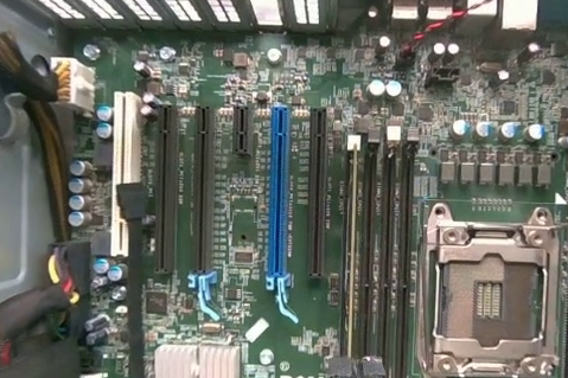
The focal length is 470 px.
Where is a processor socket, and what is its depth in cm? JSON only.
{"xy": [487, 282], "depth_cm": 25.3}
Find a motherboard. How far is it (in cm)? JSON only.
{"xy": [367, 194], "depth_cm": 25.3}
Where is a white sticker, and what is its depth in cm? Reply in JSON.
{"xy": [261, 325], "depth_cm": 25.6}
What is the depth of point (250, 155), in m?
0.251
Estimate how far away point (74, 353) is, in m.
0.230
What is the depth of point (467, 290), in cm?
25.3
